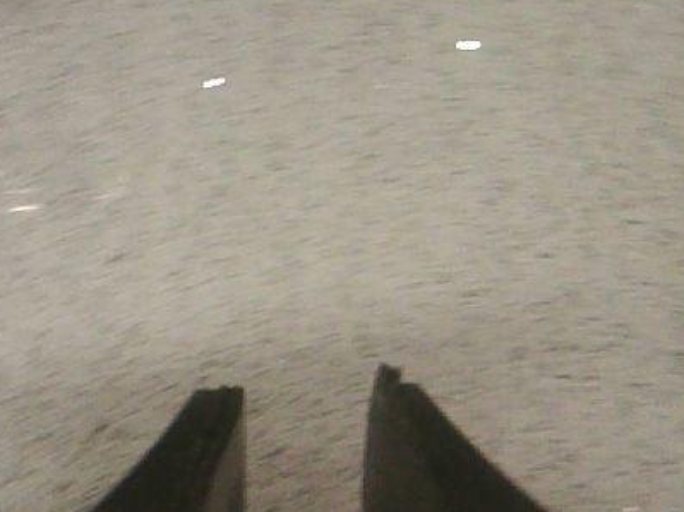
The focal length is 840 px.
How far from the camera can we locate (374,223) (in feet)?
0.992

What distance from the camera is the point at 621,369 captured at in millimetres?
288

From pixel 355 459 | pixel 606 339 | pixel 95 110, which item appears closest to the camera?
pixel 355 459

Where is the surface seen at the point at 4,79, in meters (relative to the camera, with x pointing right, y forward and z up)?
(-0.129, 0.316, 0.067)

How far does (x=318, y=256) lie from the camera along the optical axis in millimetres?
296

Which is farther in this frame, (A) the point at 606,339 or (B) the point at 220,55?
(B) the point at 220,55

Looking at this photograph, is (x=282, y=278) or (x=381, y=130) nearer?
(x=282, y=278)

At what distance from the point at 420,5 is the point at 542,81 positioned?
0.058 m

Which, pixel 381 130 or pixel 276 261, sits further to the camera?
pixel 381 130

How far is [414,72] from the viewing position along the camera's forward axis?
1.080 feet

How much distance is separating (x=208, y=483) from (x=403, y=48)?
0.269m

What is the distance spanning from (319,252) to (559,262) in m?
0.085

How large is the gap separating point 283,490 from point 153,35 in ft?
0.596

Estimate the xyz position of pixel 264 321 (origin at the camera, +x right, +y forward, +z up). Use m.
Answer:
(-0.026, 0.286, -0.022)

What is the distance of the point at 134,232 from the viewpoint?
0.295 metres

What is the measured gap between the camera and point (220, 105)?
0.318 m

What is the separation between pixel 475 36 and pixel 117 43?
0.142 m

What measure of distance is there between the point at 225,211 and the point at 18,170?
7.7cm

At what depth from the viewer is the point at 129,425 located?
26.9 cm

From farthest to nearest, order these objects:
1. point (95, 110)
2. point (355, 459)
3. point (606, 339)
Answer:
point (95, 110) → point (606, 339) → point (355, 459)

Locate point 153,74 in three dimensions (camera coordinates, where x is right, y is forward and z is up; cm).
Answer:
(-7.3, 32.1, 7.0)

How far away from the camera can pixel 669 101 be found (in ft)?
1.085

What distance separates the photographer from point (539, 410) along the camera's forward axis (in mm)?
280
